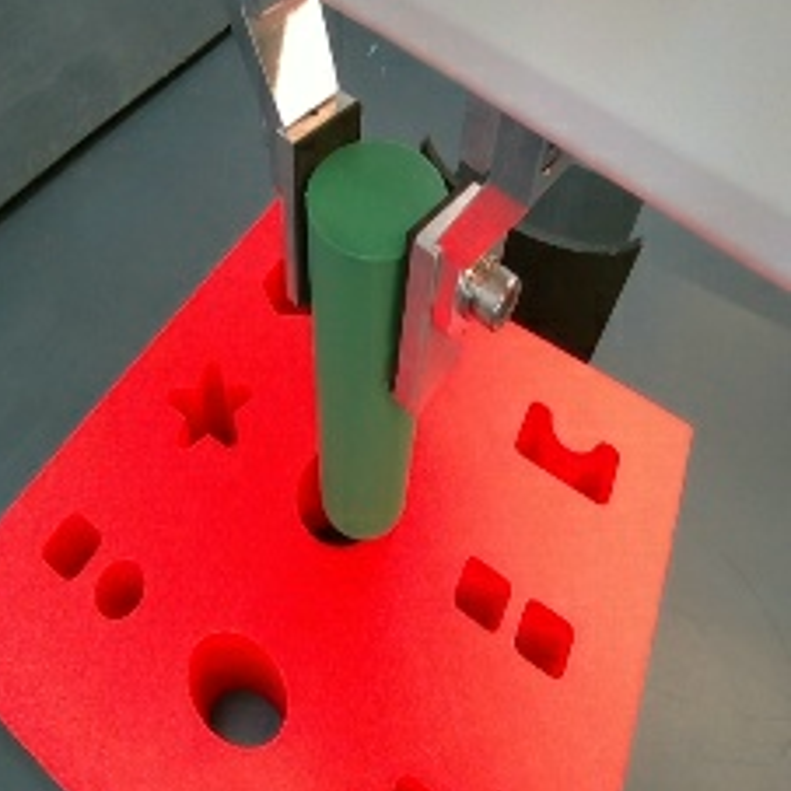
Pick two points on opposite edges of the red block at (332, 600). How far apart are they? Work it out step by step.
True span: about 22.8 cm
Endpoints: (60, 448), (625, 765)
Apparent span = sqrt((625 - 60)^2 + (765 - 448)^2) = 648 px
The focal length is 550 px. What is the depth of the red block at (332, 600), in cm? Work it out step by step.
Depth = focal length * true span / apparent span = 550 * 22.8 / 648 = 19.4 cm
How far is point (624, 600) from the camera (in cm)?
20.6
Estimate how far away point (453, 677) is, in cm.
19.0
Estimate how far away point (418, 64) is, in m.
0.481
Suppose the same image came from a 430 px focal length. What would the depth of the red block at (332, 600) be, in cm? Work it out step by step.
Depth = focal length * true span / apparent span = 430 * 22.8 / 648 = 15.1 cm
